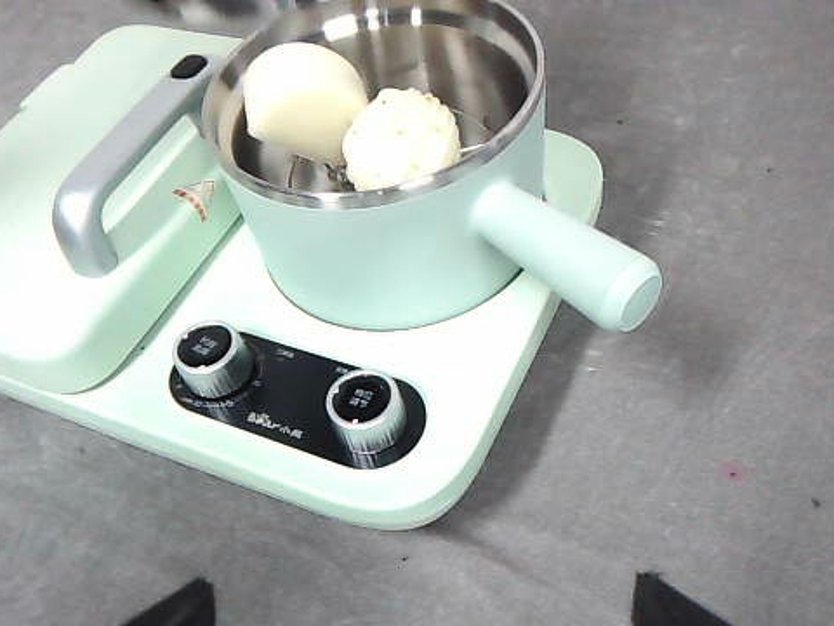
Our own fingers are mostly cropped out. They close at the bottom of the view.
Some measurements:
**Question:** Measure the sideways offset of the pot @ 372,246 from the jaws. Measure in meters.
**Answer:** left 0.022

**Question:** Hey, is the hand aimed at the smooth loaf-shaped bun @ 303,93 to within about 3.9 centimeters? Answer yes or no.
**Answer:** No

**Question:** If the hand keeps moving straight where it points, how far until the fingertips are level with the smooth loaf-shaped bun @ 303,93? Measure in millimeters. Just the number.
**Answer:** 287

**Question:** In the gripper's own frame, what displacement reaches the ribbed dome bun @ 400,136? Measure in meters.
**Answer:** left 0.010, then up 0.062, then forward 0.261

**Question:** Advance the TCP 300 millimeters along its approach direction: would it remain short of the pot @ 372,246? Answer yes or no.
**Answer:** No

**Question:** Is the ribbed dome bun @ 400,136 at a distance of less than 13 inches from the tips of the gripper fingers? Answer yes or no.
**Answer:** Yes

